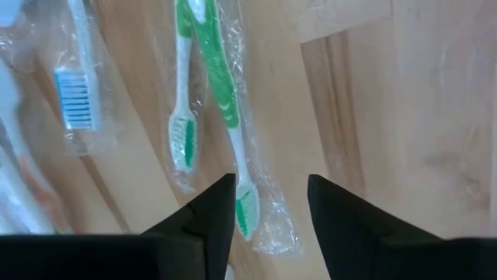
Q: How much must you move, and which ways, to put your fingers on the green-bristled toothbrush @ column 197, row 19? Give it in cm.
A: left: 3.2; up: 6.6; forward: 2.1
